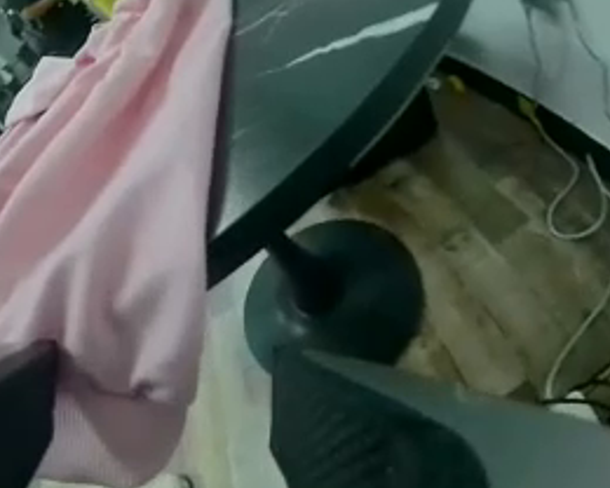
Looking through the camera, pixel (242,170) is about 114 mm away.
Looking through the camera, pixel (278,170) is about 101 mm away.
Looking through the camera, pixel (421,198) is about 934 mm away.
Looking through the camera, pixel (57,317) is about 87 mm away.
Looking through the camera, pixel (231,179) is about 111 mm away.
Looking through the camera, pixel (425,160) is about 990 mm away.
